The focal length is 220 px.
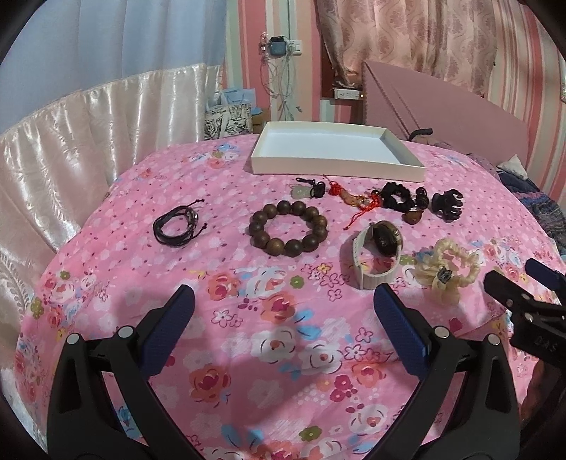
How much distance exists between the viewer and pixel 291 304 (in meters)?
0.19

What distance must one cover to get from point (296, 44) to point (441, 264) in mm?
1236

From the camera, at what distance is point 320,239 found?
24.7cm

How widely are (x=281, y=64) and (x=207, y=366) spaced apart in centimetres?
130.4

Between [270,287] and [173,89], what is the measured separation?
0.69m

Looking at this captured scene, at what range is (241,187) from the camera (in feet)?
1.14

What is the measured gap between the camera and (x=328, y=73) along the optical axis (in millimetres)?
997

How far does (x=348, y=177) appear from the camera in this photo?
0.37m

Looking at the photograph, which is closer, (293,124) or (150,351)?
(150,351)

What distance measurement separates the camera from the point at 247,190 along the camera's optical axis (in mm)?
342

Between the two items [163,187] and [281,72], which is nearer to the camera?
[163,187]

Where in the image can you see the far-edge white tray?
(410, 163)

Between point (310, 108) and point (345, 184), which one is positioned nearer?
point (345, 184)

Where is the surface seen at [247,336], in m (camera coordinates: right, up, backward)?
(-0.030, -0.093, -0.166)

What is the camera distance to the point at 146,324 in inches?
2.68

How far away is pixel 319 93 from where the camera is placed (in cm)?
108.4

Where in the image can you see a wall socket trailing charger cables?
(283,71)

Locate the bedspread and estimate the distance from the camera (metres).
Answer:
(148, 184), 0.359 metres

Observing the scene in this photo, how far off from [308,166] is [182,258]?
250 millimetres

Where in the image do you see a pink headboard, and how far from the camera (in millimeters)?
(441, 106), 964 millimeters

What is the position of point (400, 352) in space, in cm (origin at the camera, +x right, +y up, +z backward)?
(5.0, -5.4, -7.1)
